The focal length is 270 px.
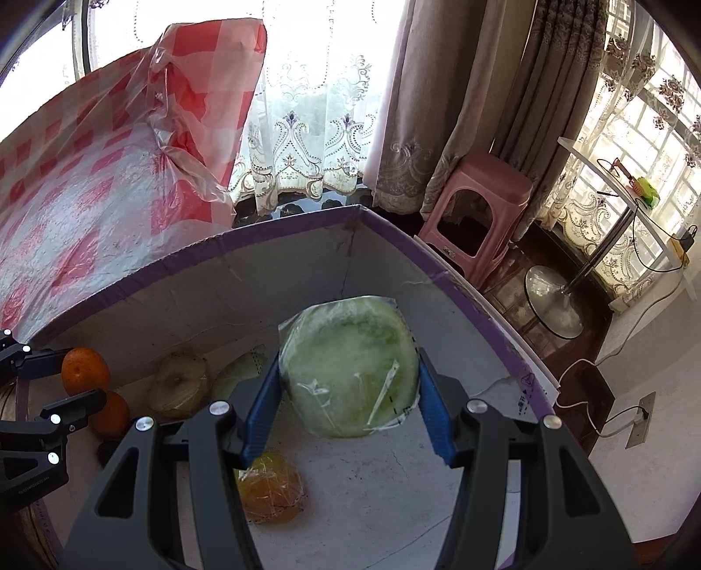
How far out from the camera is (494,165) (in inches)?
31.93

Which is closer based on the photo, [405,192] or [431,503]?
[431,503]

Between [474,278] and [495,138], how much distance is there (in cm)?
70.3

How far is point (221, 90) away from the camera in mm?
232

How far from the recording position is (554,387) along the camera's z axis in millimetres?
231

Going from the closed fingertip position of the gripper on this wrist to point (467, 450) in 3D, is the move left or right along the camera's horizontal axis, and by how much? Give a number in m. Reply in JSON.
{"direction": "right", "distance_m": 0.032}

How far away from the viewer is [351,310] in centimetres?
11.8

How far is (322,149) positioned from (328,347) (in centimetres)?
98.3

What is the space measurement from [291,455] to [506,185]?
936mm

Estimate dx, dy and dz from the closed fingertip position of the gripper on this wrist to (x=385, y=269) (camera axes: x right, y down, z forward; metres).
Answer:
(0.025, -0.051, 0.068)

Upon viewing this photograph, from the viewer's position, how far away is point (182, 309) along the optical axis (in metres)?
0.17

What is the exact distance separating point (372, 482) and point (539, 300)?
1.26 m

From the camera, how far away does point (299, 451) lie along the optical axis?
0.599 ft

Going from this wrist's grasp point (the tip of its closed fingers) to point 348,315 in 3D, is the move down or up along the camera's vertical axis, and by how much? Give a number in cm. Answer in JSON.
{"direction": "up", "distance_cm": 2.5}

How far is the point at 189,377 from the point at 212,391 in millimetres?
22

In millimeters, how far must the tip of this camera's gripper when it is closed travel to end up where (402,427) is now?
116

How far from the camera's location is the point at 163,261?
140 millimetres

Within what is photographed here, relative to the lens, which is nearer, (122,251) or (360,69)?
(122,251)

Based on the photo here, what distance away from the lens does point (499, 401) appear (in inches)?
5.61

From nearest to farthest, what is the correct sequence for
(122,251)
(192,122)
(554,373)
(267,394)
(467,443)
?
(467,443) < (267,394) < (122,251) < (192,122) < (554,373)

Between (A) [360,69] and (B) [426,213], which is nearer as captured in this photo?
(A) [360,69]

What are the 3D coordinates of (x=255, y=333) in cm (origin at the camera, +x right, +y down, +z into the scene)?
(-8.8, 4.2, 23.9)

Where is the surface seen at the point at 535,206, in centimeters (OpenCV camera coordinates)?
(88.5, -39.0, 102.4)

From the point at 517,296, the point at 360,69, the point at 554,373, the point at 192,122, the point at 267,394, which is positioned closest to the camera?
the point at 267,394

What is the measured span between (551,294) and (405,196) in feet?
2.89

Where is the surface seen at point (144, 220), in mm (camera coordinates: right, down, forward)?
(-161, -53, 162)

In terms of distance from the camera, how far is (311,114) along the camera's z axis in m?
0.80
